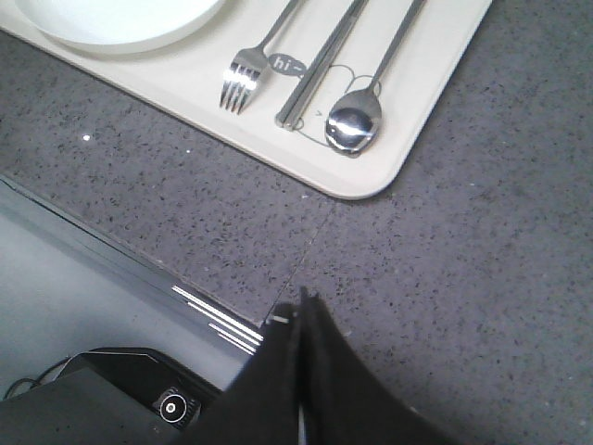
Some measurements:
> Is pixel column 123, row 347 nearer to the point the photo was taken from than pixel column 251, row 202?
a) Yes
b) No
b) No
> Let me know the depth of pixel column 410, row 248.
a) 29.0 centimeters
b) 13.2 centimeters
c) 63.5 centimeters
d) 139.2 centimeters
a) 29.0 centimeters
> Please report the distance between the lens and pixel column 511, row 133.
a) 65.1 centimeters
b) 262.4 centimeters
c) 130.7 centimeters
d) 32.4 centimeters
d) 32.4 centimeters
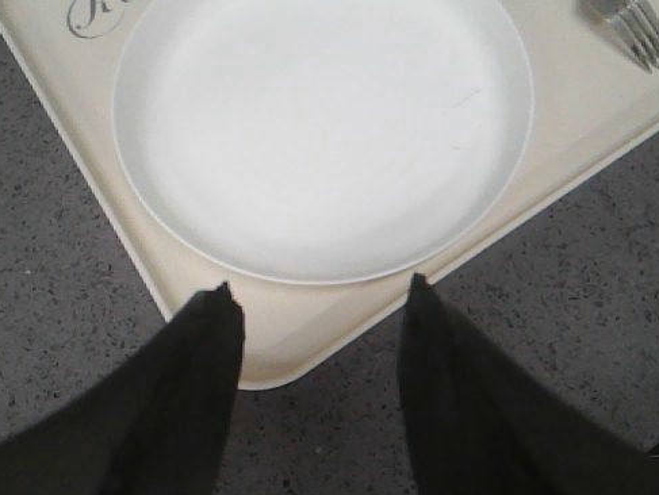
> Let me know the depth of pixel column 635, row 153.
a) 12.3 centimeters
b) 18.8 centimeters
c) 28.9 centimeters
c) 28.9 centimeters
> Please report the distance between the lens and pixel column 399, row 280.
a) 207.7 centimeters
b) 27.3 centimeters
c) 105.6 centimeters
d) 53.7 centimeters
b) 27.3 centimeters
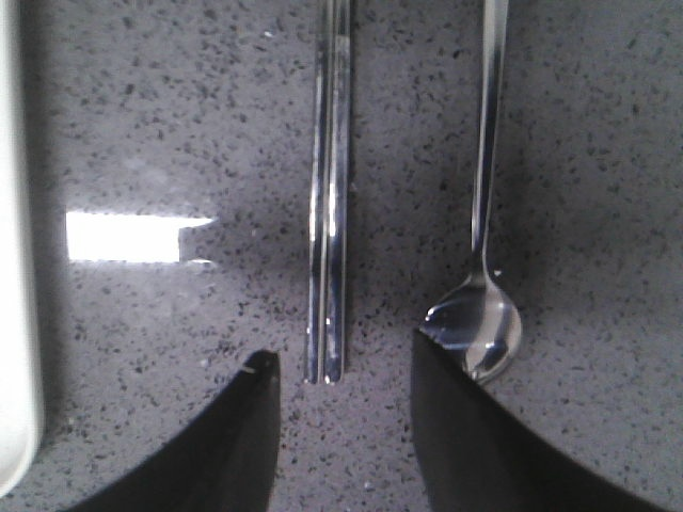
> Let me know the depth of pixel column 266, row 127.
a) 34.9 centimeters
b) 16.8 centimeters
b) 16.8 centimeters
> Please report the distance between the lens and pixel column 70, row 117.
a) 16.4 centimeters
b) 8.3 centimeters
a) 16.4 centimeters
